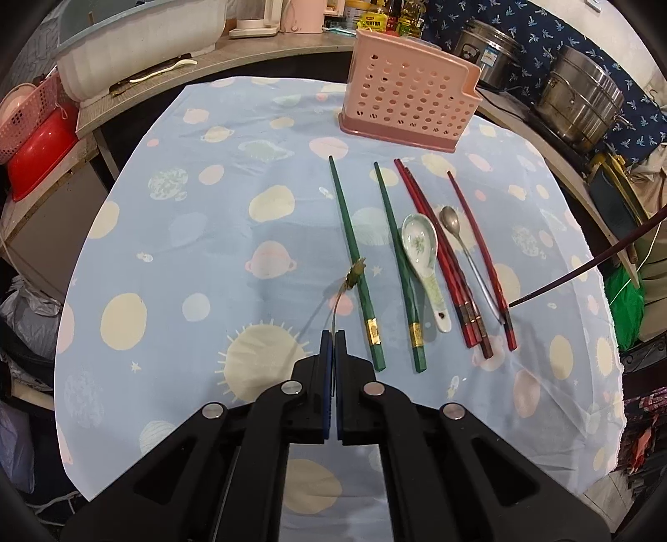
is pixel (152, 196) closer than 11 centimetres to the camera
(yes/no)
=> no
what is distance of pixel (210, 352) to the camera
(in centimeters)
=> 16.7 centimetres
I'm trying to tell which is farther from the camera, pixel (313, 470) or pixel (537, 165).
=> pixel (537, 165)
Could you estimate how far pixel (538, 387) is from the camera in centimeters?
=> 17.7 centimetres
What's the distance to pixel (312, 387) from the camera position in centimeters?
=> 8.1 centimetres
